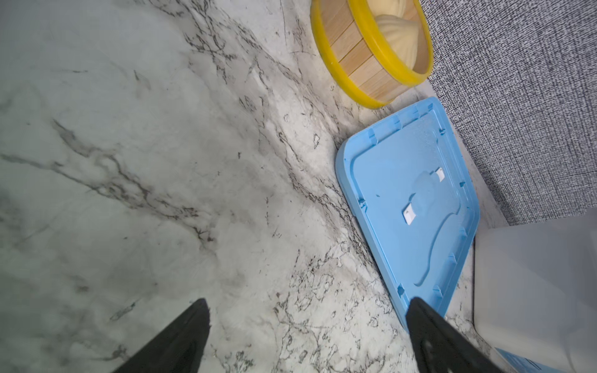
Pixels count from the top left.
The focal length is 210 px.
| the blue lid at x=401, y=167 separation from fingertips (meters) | 0.255 |
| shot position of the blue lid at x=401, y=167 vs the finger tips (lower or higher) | higher |
